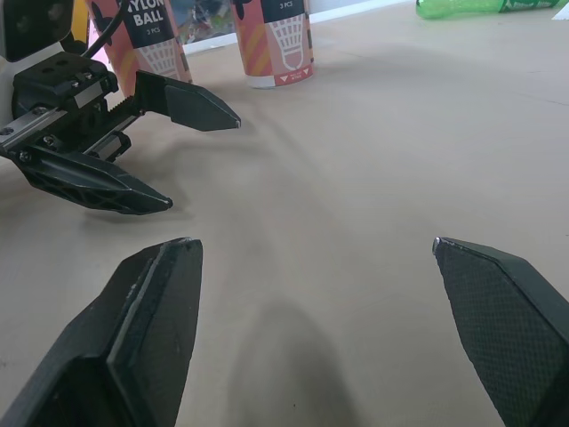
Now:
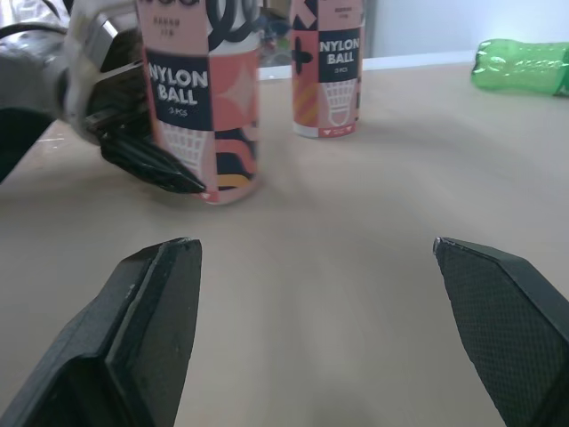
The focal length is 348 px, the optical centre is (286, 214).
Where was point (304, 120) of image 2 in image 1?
[257, 70]
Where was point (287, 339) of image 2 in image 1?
[292, 271]
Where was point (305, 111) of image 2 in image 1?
[256, 59]
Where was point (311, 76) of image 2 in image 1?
[256, 18]
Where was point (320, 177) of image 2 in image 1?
[287, 118]
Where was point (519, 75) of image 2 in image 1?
out of view
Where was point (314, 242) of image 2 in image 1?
[297, 175]
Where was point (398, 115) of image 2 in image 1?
[353, 53]
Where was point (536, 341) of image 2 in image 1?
on the gripper
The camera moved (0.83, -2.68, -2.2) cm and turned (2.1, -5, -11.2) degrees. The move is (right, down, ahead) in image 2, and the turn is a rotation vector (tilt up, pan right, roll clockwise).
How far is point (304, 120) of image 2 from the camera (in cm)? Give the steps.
In image 1: (257, 70)
Lens distortion: small
With the camera's turn undone = (257, 70) rotated by (-2.1, 5, 11.2) degrees = (314, 85)
Parallax in y = 85 - 120 = -35 px
Pixels from centre = 85 - 214 = -129 px
Depth = (focal length * move down - pixels from centre * move ahead) / parallax = (348 * (-2.68) - (-129) * (-2.2)) / (-35) = (-932.64 - 283.8) / (-35) = -1216.44 / (-35) = 34.8 cm
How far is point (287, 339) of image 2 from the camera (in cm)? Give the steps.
In image 1: (292, 271)
Lens distortion: small
With the camera's turn undone = (292, 271) rotated by (-2.1, 5, 11.2) degrees = (310, 287)
Parallax in y = 287 - 339 = -52 px
Pixels from centre = 287 - 214 = 73 px
Depth = (focal length * move down - pixels from centre * move ahead) / parallax = (348 * (-2.68) - 73 * (-2.2)) / (-52) = (-932.64 - (-160.6)) / (-52) = -772.04 / (-52) = 14.8 cm
